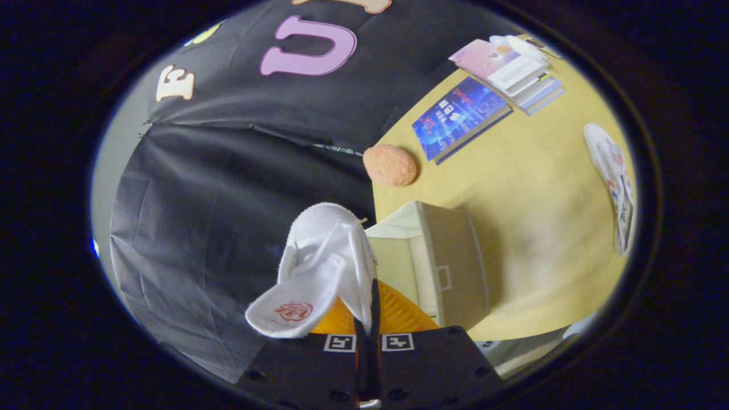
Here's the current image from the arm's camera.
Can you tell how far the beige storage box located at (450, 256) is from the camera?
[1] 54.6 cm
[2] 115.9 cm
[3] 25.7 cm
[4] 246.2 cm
[3] 25.7 cm

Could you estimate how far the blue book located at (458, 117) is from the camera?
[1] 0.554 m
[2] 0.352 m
[2] 0.352 m

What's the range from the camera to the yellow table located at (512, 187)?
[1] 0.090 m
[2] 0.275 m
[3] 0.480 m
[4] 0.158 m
[2] 0.275 m

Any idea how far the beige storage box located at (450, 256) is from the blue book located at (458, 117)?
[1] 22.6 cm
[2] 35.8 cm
[2] 35.8 cm

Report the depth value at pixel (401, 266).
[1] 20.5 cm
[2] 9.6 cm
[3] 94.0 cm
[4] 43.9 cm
[4] 43.9 cm

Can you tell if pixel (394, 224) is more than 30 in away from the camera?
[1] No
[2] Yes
[1] No

